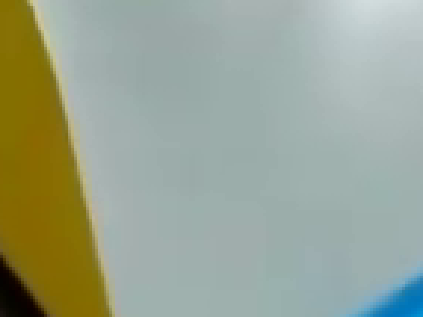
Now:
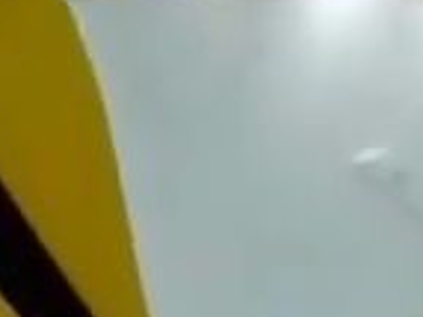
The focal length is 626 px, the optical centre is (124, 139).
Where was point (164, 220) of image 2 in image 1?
[259, 154]
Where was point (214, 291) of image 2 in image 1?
[318, 215]
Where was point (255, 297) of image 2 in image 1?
[357, 218]
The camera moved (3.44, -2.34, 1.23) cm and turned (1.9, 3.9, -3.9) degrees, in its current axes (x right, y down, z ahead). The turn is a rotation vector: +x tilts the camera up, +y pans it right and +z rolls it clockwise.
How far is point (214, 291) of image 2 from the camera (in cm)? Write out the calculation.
Same point in image 1: (318, 215)
Lens distortion: too large to triangulate
Depth ≈ 34.2 cm
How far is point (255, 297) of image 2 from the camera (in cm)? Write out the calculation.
Same point in image 1: (357, 218)
Lens distortion: too large to triangulate
Depth ≈ 34.0 cm
